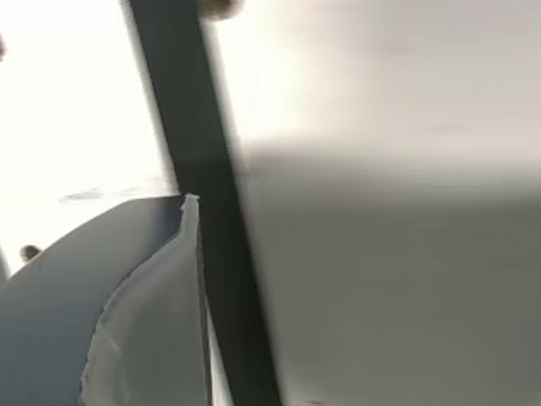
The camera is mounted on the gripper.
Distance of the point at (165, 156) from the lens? 18.5 centimeters
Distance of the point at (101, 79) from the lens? 17.7 centimeters
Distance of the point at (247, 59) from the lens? 17.0 centimeters
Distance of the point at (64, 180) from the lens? 19.3 centimeters
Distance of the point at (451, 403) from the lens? 21.1 centimeters
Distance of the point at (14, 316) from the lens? 8.6 centimeters
